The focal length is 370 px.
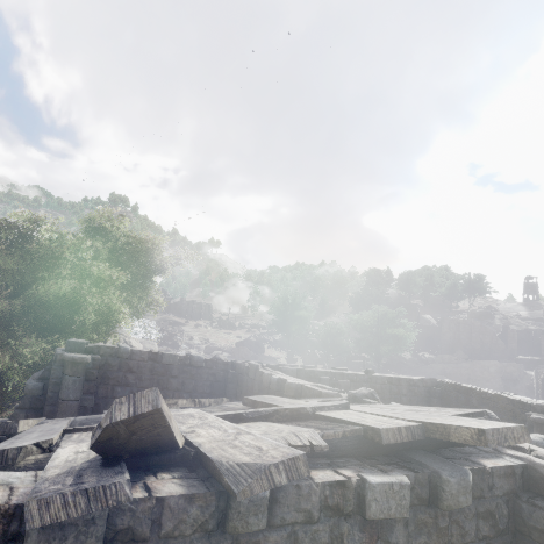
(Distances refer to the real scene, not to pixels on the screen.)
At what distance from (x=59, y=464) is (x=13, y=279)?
13.3m

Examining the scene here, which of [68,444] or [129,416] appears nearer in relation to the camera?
[129,416]

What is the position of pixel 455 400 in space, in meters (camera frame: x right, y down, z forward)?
(7.57, 5.37, 16.80)

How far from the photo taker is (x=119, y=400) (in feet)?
9.08

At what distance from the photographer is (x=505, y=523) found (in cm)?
486

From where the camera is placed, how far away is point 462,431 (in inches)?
173

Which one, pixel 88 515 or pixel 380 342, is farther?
pixel 380 342

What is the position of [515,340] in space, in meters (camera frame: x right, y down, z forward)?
(41.48, 11.57, 69.25)

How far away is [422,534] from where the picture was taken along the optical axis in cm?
427

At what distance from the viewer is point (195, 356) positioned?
12786mm

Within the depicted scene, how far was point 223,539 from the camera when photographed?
3.28 metres

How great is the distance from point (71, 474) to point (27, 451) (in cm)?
190

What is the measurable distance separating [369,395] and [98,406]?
325 inches

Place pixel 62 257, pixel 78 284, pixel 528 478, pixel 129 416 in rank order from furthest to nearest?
pixel 62 257 > pixel 78 284 > pixel 528 478 > pixel 129 416

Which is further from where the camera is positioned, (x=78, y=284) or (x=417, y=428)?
(x=78, y=284)

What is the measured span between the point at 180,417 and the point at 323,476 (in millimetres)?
2472

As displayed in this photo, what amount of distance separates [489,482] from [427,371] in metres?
70.7

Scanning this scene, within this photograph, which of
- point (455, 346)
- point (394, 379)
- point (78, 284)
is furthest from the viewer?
point (455, 346)

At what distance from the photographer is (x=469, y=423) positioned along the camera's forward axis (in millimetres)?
4532

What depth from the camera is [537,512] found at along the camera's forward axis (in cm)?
476

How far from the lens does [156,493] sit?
3.11 m

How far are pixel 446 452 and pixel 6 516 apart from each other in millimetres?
4940

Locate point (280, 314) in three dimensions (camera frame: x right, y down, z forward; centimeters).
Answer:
(128, 840, 7524)
